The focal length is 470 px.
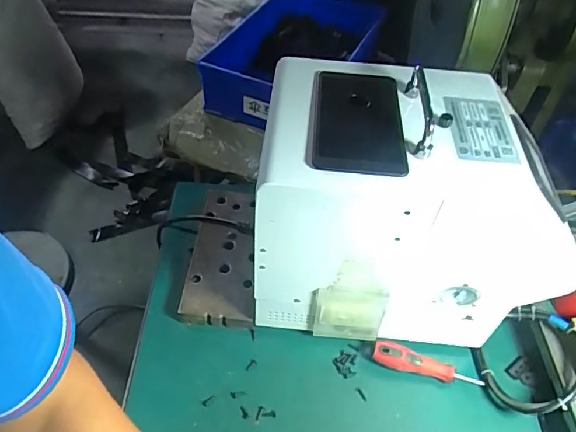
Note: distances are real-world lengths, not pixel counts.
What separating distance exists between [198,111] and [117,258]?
75.7 cm

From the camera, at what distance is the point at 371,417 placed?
0.573 m

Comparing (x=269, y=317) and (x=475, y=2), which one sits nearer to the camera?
(x=269, y=317)

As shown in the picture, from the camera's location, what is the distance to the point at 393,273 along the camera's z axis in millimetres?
514

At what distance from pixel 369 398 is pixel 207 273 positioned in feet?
0.903

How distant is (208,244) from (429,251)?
1.171 ft

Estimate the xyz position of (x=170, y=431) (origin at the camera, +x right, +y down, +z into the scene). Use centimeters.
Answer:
(-13.7, 25.0, 54.3)

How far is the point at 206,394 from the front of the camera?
0.575m

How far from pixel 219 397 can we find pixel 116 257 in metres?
1.320

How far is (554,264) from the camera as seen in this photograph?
49.6cm

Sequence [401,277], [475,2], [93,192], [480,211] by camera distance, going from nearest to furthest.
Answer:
1. [480,211]
2. [401,277]
3. [475,2]
4. [93,192]

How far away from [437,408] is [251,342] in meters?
0.248

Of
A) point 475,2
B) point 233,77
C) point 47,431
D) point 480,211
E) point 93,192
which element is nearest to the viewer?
point 47,431

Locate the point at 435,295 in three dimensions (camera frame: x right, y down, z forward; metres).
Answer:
(0.168, 0.091, 0.542)

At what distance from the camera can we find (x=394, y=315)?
1.904 ft

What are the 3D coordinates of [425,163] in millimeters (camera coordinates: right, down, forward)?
(132, -51, 452)

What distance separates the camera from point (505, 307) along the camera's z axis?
54.9cm

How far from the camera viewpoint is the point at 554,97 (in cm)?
110.2

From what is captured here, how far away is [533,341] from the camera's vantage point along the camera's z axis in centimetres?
61.8

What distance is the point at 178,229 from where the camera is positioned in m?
0.758

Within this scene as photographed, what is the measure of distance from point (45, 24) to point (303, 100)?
193.1 centimetres

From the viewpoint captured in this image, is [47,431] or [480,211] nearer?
[47,431]

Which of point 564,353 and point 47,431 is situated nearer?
point 47,431
